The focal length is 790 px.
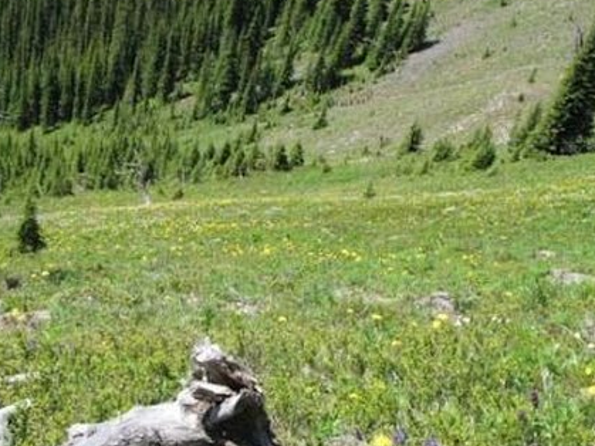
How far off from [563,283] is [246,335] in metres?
6.31

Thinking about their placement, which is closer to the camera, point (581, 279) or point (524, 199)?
point (581, 279)

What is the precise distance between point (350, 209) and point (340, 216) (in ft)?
6.78

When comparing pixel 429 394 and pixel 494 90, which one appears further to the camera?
pixel 494 90

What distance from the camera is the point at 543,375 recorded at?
6818 mm

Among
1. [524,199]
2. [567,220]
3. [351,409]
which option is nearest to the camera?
[351,409]

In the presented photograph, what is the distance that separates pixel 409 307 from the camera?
11749 millimetres

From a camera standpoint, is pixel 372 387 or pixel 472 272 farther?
pixel 472 272

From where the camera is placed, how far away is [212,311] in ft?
37.2

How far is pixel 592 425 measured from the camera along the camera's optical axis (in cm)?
599

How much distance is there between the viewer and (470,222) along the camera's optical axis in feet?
73.4

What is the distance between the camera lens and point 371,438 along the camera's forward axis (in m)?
5.92

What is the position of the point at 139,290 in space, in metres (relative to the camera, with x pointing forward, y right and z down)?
(14.00, -2.74, 1.18)

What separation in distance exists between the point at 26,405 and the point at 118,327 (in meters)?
4.14

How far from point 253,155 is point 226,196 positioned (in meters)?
18.8

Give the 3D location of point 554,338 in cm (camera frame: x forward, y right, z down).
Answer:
(864, 285, 129)

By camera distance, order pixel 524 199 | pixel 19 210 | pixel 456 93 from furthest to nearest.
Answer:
1. pixel 456 93
2. pixel 19 210
3. pixel 524 199

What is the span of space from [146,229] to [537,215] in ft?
41.8

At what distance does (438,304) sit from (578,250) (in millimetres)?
6466

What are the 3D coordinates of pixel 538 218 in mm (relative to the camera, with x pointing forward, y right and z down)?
(21805, 6748, -139)

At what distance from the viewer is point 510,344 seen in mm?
8264

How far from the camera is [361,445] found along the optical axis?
5840mm

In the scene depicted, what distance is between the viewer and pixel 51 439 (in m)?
5.77
